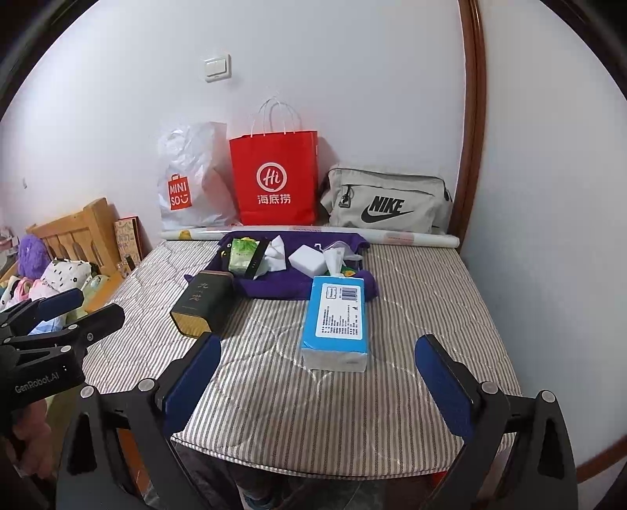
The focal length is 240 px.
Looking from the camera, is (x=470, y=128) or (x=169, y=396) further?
(x=470, y=128)

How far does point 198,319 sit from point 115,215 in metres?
0.938

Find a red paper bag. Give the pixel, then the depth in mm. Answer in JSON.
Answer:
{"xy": [274, 176], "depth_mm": 616}

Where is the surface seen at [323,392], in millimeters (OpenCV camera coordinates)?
(6, 176, 307)

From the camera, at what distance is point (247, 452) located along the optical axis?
22.9cm

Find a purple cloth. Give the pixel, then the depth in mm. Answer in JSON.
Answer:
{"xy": [281, 286], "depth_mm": 445}

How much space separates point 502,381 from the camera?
0.282 meters

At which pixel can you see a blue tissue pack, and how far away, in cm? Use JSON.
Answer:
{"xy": [336, 321], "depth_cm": 33.8}

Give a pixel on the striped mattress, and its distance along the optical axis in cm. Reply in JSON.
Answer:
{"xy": [314, 396], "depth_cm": 30.2}

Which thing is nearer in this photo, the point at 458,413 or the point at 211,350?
the point at 458,413

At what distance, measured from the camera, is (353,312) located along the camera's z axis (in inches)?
13.89

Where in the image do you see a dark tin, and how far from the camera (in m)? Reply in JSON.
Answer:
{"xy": [201, 304], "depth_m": 0.360}

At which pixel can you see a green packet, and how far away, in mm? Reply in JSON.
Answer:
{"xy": [242, 254], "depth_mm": 489}

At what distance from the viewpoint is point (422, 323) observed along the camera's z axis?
40.7 centimetres

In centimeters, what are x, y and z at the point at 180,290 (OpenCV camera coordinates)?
(-31.5, 5.3, 48.1)

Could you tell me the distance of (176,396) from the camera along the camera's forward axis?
0.065 m

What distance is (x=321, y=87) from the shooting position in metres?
0.563

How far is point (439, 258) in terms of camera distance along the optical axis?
58.1 centimetres

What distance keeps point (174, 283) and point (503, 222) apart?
34.40 inches

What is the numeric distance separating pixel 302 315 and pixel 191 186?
472mm

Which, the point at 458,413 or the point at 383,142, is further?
the point at 383,142

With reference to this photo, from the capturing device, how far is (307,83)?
555 millimetres

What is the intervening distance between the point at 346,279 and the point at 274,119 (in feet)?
1.790
